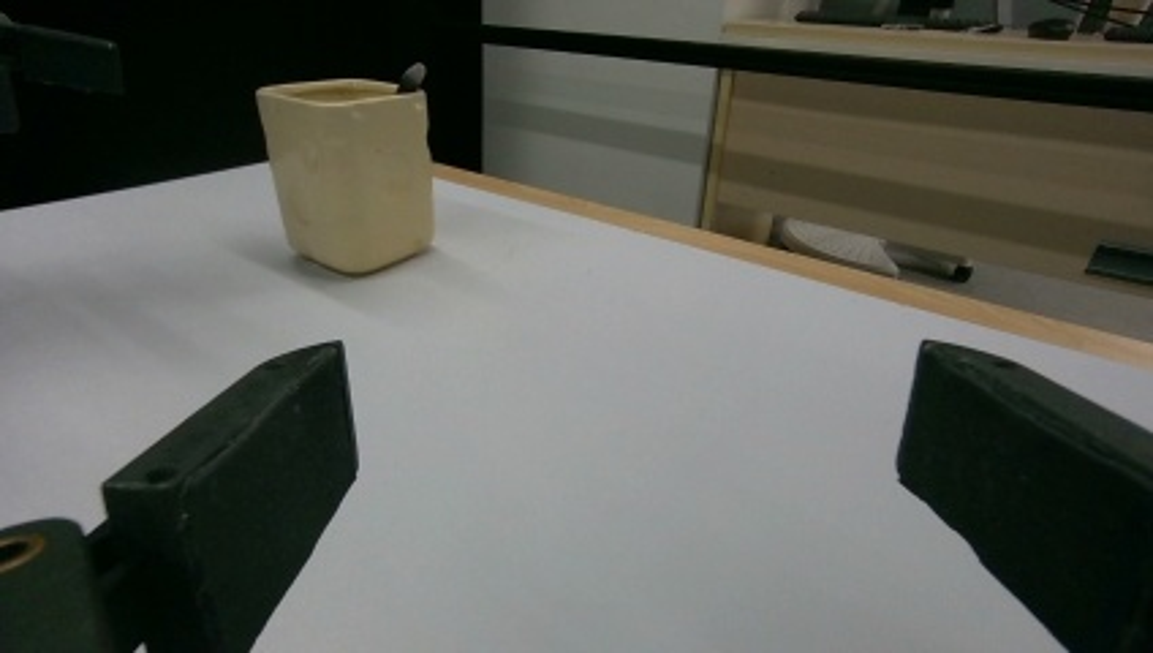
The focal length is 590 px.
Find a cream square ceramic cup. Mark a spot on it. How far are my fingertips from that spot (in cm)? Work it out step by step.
Where the fingertips would meet: pixel (622, 360), depth ≈ 11.2 cm
Cream square ceramic cup: pixel (346, 129), depth ≈ 33.8 cm
Ahead = object depth − fingertip depth = 33.8 − 11.2 = 22.6 cm
Right of the fingertips ≈ -14.0 cm
Down from the fingertips ≈ -11.9 cm
Distance = √(ahead² + right² + down²) = √(22.6² + (-14.0)² + (-11.9)²) = 29.1 cm
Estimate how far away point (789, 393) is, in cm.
29.1
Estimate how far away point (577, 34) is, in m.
1.237
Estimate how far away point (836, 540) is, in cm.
21.1
